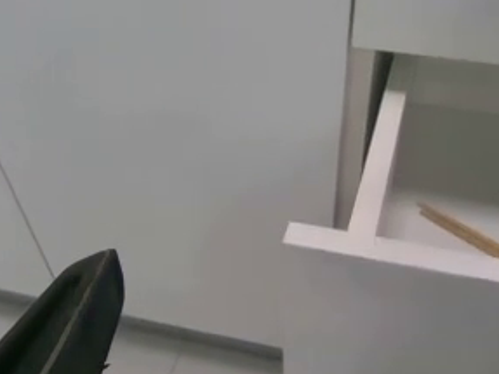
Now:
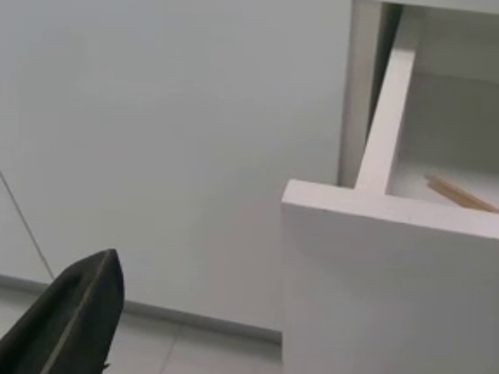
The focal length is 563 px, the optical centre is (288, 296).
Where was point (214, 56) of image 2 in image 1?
[221, 95]
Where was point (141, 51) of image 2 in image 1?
[152, 90]
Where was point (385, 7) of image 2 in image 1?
[378, 55]
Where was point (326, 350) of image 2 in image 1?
[323, 372]
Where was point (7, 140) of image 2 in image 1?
[23, 167]
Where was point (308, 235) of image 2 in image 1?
[308, 271]
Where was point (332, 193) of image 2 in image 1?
[329, 235]
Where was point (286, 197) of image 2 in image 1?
[285, 238]
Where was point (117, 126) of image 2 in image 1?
[128, 156]
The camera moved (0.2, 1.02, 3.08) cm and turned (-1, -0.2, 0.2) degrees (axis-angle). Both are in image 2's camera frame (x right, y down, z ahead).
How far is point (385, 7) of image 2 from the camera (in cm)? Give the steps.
In image 1: (378, 55)
Lens distortion: small
Corrected for the turn = (378, 55) rotated by (1, 0.2, -0.2) degrees = (380, 43)
Disparity in y = 43 - 7 = 36 px
Pixels from centre = 43 - 296 = -253 px
Depth = (focal length · move down - pixels from centre · move ahead) / disparity = (563 · 1.02 - (-253) · 3.08) / 36 = (574.26 - (-779.24)) / 36 = 1353.5 / 36 = 37.6 cm
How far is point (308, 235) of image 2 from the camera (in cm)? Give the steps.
In image 1: (308, 271)
Lens distortion: small
Corrected for the turn = (308, 271) rotated by (1, 0.2, -0.2) degrees = (310, 261)
Disparity in y = 261 - 235 = 26 px
Pixels from centre = 261 - 296 = -35 px
Depth = (focal length · move down - pixels from centre · move ahead) / disparity = (563 · 1.02 - (-35) · 3.08) / 26 = (574.26 - (-107.8)) / 26 = 682.06 / 26 = 26.2 cm
